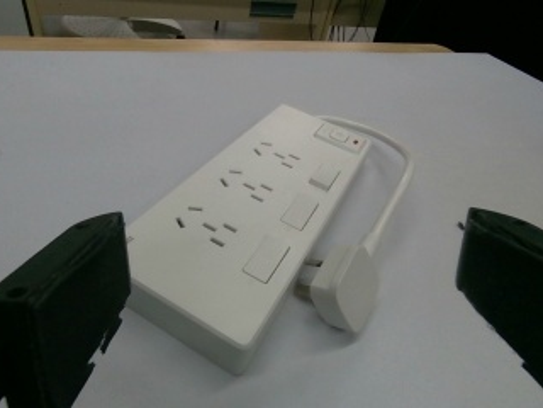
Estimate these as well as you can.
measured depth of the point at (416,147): 365 millimetres
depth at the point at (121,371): 157 millimetres
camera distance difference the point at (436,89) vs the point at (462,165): 138 millimetres
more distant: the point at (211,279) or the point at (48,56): the point at (48,56)
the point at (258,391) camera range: 164 millimetres
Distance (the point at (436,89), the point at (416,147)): 179 millimetres
